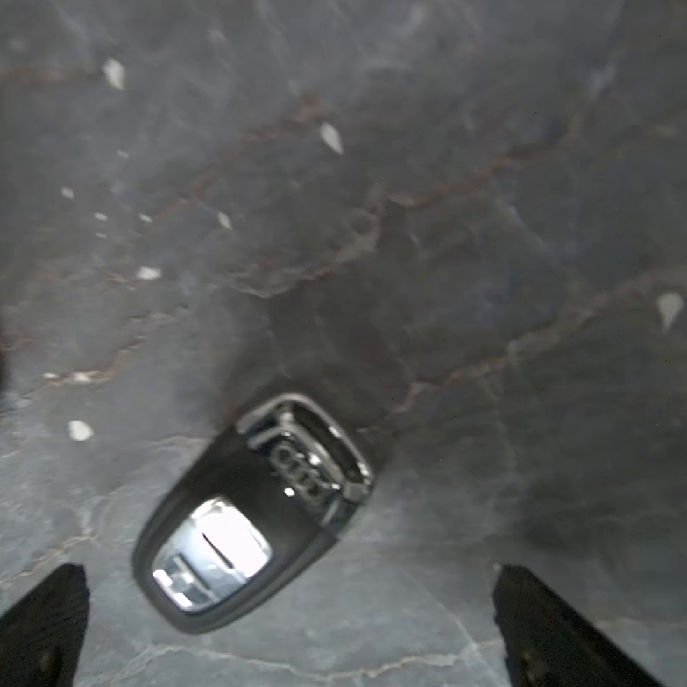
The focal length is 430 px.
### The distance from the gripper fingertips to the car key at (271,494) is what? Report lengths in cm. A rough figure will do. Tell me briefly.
The straight-line distance between the gripper tips and the car key at (271,494) is 2 cm.

